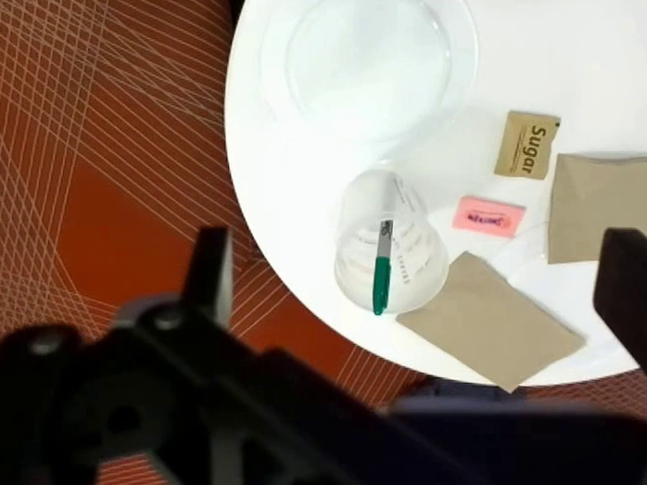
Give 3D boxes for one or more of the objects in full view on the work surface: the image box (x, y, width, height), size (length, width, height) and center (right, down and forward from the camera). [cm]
1. clear plastic cup: [335, 169, 114, 145]; [9.0, 8.4, 9.1]; [5.4, -0.3, 61.8] cm

